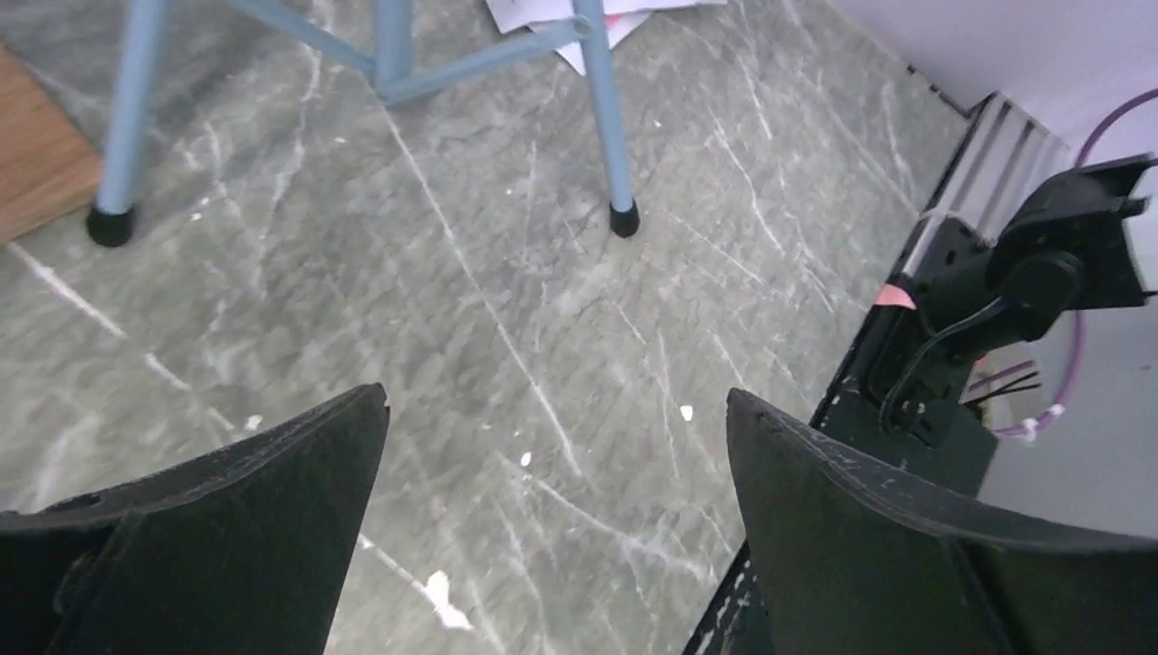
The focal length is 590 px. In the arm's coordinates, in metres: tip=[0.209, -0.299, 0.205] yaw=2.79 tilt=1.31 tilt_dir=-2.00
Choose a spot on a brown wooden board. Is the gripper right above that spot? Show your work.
Brown wooden board: pixel (49, 163)
Where the gripper would land: (466, 496)
Gap right in the picture ~ -0.229 m
Gap up in the picture ~ 0.152 m
Picture right, in the arm's axes = (cos(yaw), sin(yaw)) = (cos(2.79), sin(2.79)) = (-0.939, 0.344)
Picture up, in the arm's axes = (-sin(yaw), cos(yaw)) = (-0.344, -0.939)
Move = gap right * picture right + gap up * picture up = -0.229 * (-0.939, 0.344) + 0.152 * (-0.344, -0.939) = (0.163, -0.222) m
Target = tip + move = (0.209, -0.299) + (0.163, -0.222) = (0.372, -0.521) m
Distance to move = sqrt(0.163**2 + (-0.222)**2) = 0.275 m
Lined up (within 0.02 m)? 0.275 >= 0.02, so no
